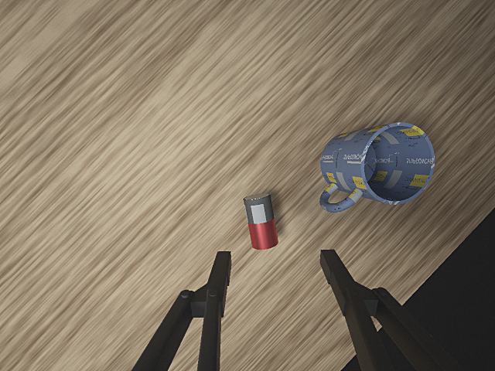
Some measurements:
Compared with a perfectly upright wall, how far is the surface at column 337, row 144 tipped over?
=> about 1°
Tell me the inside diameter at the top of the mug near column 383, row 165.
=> about 2.9in
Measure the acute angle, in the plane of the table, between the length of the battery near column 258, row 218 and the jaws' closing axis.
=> about 81°
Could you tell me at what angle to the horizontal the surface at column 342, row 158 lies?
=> about 90°
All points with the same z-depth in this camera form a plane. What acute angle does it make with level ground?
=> about 11°
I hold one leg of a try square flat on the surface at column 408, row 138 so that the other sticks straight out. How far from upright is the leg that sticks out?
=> about 90°
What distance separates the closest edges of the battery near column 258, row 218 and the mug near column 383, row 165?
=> about 2.2in
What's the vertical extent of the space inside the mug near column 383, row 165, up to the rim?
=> about 3.2in
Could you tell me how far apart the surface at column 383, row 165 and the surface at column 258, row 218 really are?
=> about 6.8in
